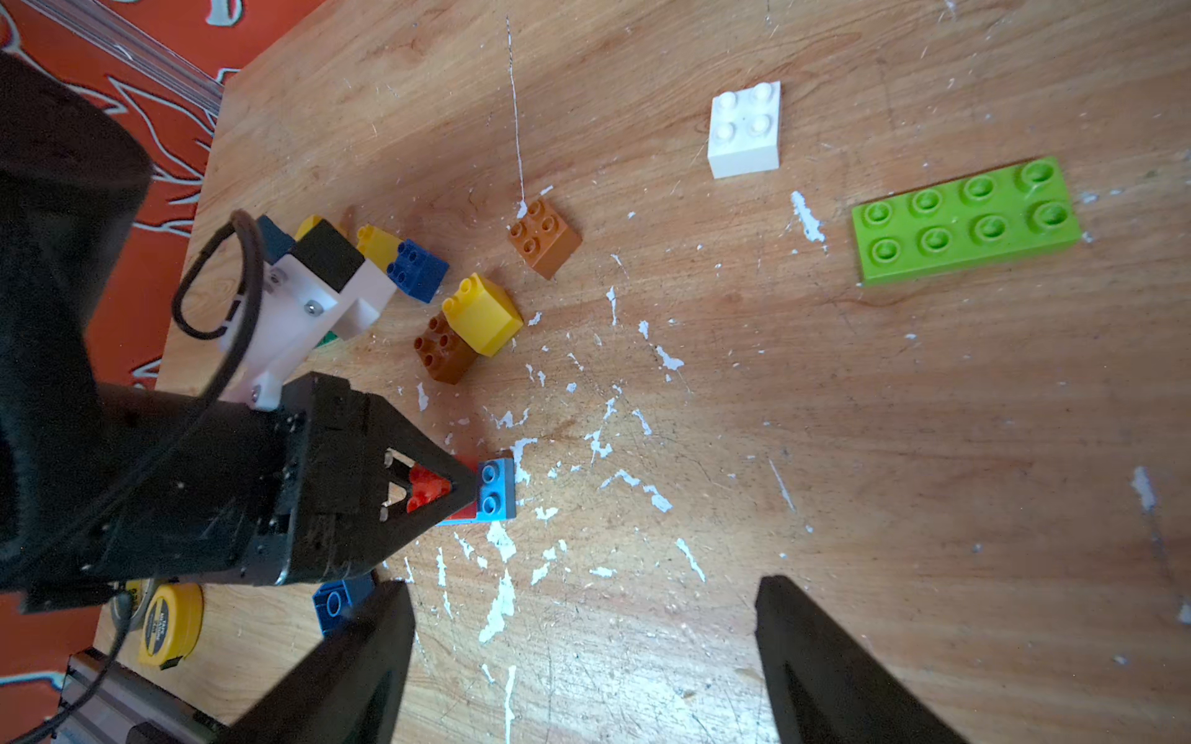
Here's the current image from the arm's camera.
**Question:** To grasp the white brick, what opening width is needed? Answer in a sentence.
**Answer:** From the image, the width of the white brick is estimated at 32 mm.

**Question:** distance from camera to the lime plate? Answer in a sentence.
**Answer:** The camera sees the lime plate at a depth of 161 mm.

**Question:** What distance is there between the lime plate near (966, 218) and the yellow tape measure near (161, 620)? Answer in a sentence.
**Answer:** A string stretched from the lime plate to the yellow tape measure would measure 607 mm.

